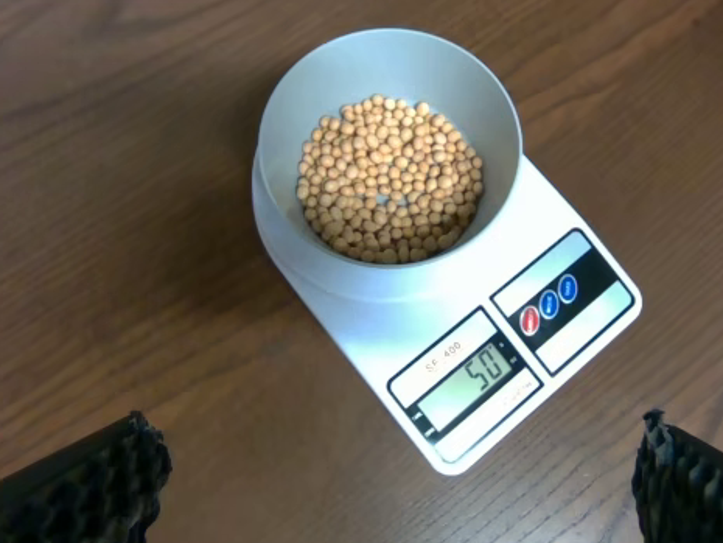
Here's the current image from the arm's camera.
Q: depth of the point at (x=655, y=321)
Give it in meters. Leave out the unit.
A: 0.284
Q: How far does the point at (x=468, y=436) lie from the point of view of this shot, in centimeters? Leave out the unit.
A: 25.9
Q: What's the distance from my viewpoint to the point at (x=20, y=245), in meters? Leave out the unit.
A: 0.314
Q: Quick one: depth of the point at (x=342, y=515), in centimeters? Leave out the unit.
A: 26.8
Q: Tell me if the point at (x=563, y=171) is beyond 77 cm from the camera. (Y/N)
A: N
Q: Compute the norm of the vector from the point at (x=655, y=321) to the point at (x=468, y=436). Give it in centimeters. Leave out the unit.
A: 13.3
